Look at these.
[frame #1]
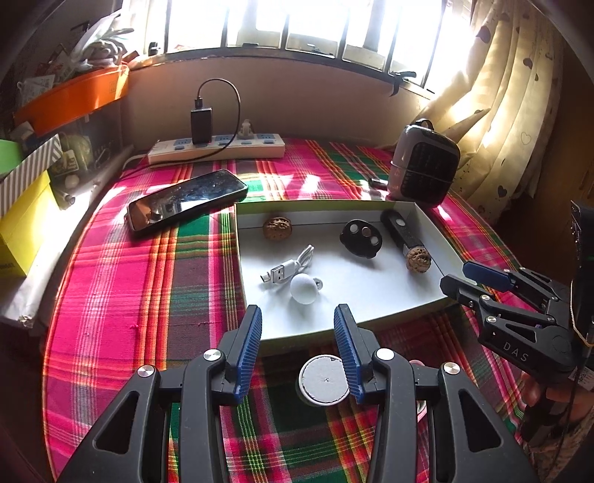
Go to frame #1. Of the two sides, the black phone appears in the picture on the left.
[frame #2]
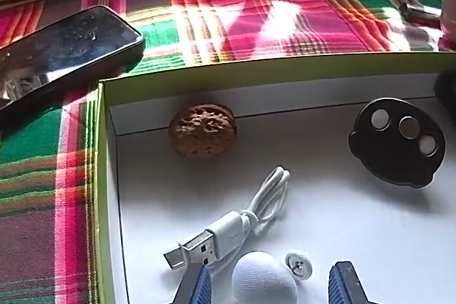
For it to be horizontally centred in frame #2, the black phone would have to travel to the right.
